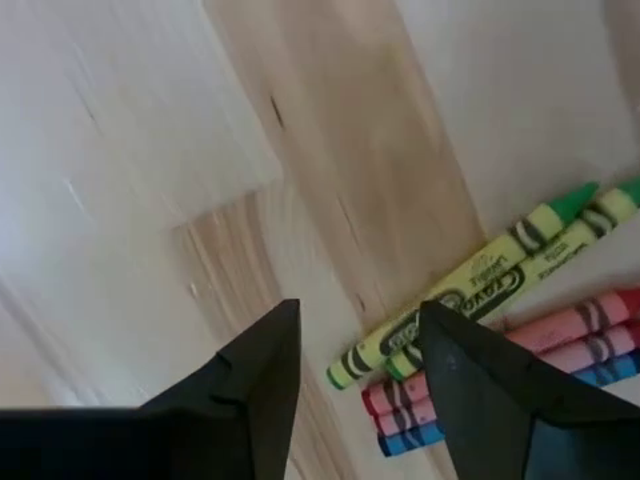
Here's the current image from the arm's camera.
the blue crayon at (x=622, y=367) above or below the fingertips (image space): below
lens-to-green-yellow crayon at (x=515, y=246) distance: 11.7 cm
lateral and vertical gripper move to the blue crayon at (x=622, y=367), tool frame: 7.6 cm right; 2.0 cm down
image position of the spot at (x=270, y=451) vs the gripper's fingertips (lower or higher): lower
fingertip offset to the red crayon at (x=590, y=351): 6.7 cm right; 1.6 cm down; 0.9 cm forward
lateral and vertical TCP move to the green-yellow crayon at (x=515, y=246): 4.2 cm right; 1.5 cm up
